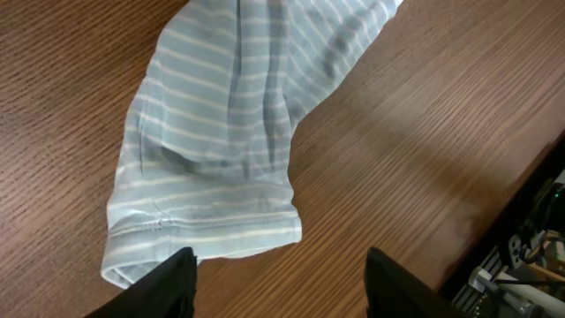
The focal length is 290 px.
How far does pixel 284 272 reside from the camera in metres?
0.238

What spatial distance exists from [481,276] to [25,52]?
49.2 cm

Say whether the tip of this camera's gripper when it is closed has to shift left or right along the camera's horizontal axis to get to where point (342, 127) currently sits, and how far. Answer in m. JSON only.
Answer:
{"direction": "right", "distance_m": 0.049}

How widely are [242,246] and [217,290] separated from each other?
0.067 m

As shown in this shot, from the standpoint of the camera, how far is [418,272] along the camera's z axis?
0.331m

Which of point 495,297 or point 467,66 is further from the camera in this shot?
point 495,297

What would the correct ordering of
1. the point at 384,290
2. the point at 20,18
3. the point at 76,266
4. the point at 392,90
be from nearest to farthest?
the point at 384,290 < the point at 20,18 < the point at 76,266 < the point at 392,90

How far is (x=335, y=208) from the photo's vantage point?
0.247 meters

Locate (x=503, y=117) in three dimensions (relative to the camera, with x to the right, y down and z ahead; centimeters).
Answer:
(26.2, -5.0, 33.7)

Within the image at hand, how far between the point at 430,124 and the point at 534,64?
189 millimetres

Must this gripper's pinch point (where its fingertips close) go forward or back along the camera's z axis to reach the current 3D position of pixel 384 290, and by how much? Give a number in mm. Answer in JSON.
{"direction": "back", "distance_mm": 18}

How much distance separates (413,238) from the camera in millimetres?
309

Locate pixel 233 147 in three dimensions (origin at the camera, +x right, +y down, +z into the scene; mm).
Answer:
(-31, -8, 178)

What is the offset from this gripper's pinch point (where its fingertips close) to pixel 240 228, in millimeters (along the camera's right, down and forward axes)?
(-24, 7, 75)

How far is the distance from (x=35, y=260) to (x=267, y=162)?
140mm

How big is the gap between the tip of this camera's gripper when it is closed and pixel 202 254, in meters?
0.080

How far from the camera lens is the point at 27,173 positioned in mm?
145

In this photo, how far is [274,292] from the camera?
238 millimetres

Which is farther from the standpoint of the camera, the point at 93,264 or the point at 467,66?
the point at 467,66

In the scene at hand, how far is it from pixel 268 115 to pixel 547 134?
43.9cm

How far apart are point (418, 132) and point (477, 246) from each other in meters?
0.222

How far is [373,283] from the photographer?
8.6cm

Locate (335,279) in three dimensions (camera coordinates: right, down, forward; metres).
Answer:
(0.049, 0.112, 0.268)

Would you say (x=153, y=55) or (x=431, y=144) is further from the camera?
(x=431, y=144)

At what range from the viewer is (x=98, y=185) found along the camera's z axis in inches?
6.31

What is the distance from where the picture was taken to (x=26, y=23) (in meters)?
0.132

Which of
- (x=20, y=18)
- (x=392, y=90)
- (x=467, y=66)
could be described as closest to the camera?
(x=20, y=18)
